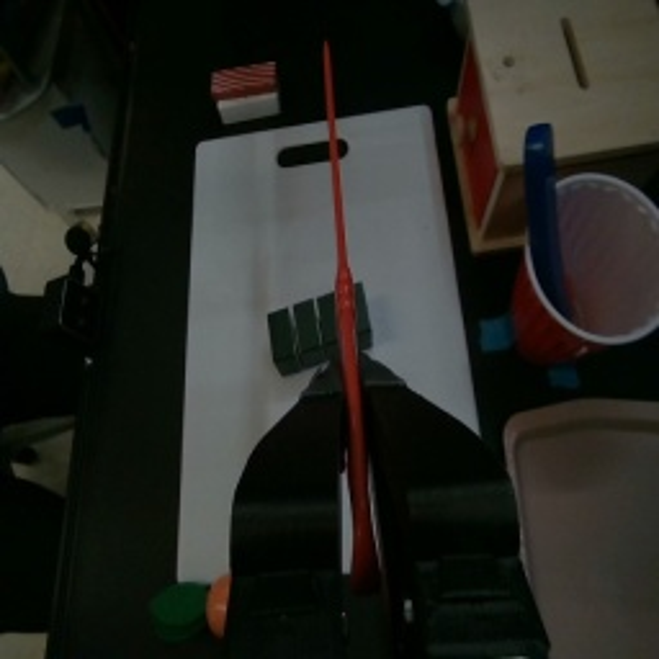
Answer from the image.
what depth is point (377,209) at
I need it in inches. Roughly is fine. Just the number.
17
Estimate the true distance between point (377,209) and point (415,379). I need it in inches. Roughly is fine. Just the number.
6
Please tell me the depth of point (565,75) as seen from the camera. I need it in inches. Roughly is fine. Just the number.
13
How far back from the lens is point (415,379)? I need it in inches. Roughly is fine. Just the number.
15
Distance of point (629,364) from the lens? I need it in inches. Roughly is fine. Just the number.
14
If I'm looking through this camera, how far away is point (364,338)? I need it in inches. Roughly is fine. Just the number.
14
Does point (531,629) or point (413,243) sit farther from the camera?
point (413,243)
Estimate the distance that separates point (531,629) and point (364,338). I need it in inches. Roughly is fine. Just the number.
12
